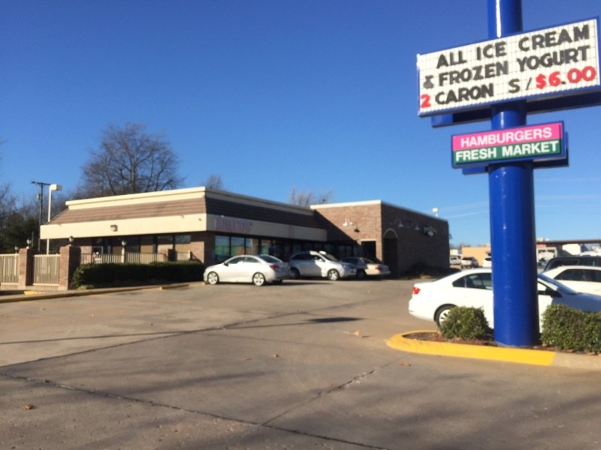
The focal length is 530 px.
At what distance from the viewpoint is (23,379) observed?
7230 mm

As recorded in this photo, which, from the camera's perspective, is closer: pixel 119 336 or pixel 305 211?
pixel 119 336

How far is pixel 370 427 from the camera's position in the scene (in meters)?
5.34

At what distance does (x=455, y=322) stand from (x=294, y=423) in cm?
482

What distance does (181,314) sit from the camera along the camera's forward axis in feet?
46.9

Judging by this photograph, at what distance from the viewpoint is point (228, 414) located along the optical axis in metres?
5.73

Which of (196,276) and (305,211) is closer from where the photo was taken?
(196,276)

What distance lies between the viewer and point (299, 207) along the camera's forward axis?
37156mm

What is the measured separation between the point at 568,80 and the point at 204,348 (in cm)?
785

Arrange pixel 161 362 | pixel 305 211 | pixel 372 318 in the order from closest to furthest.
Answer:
pixel 161 362
pixel 372 318
pixel 305 211

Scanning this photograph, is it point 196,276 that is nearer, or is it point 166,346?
point 166,346

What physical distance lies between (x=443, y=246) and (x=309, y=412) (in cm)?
4643

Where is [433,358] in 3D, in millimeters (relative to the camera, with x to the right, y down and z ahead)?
(2172, 2184, 8703)

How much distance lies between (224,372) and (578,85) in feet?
24.5

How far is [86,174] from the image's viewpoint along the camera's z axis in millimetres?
56656

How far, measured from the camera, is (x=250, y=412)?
578cm

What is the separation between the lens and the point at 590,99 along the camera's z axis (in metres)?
9.79

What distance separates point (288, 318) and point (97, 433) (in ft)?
29.0

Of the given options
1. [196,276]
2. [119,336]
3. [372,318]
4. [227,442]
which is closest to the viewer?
[227,442]

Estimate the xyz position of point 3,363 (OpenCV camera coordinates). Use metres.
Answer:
(-4.62, 2.16, 8.27)

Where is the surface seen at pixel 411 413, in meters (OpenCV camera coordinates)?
(1.20, 2.05, 5.75)

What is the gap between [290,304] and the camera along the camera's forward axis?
56.5 ft

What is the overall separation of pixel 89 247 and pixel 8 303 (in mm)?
17545
